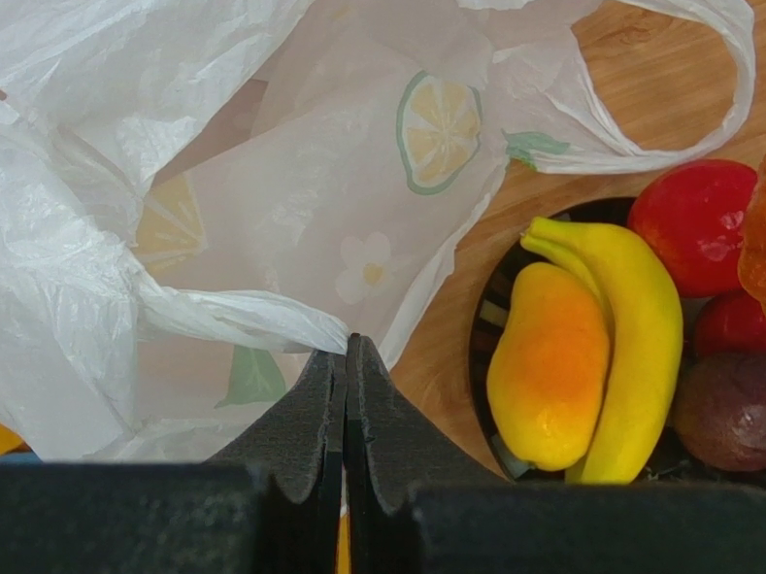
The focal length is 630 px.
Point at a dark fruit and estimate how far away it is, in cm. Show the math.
Pixel: (741, 399)
Endpoints: (736, 353), (741, 471)
Span in pixels = √((741 - 736)² + (471 - 353)²) = 118 px
Physical span ≈ 5.7 cm
Depth = focal length · physical span / span in pixels = 630 · 5.7 / 118 = 30.4 cm
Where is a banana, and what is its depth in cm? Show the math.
Pixel: (619, 263)
Endpoints: (591, 224), (639, 471)
Span in pixels = √((639 - 591)² + (471 - 224)²) = 252 px
Physical span ≈ 13.6 cm
Depth = focal length · physical span / span in pixels = 630 · 13.6 / 252 = 34.0 cm
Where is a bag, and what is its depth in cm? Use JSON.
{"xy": [89, 289], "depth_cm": 14.4}
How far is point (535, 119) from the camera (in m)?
0.377
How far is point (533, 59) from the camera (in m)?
0.373
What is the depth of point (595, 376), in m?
0.340
